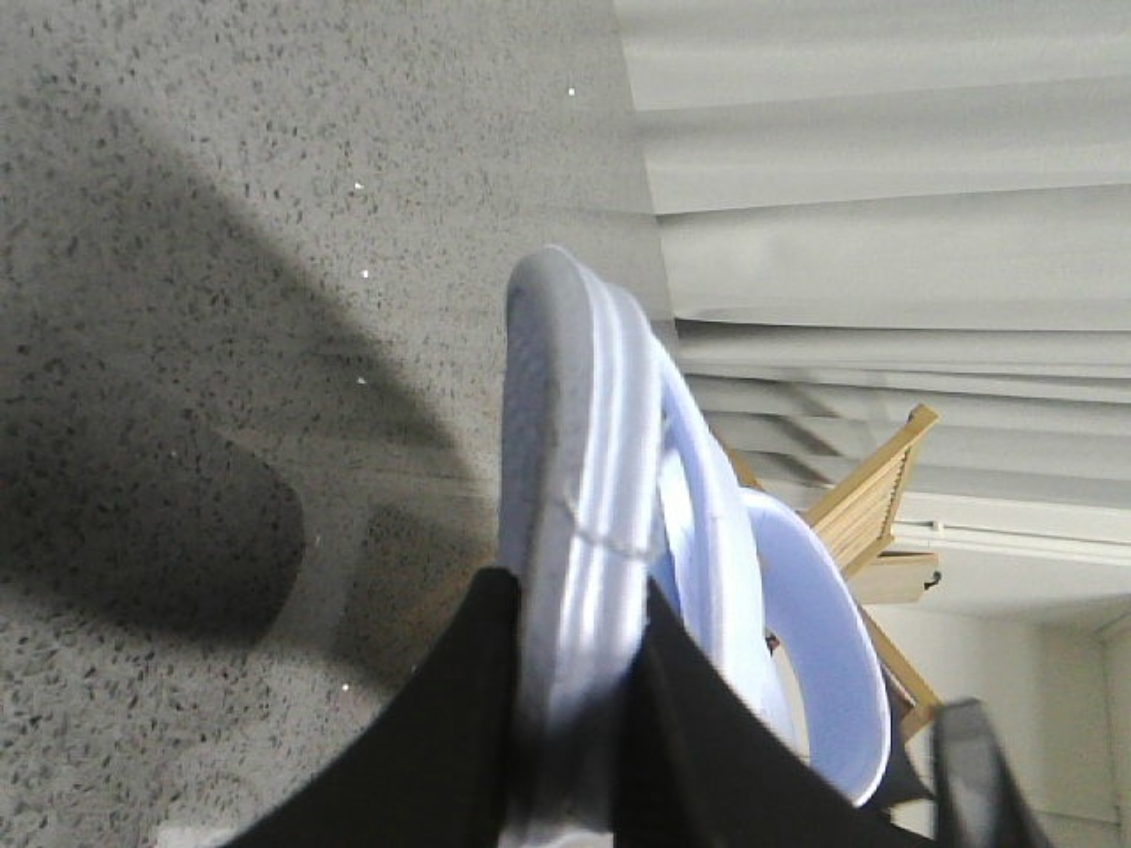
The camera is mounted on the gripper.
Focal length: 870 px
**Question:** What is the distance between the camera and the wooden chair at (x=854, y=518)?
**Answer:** 107.6 cm, roughly.

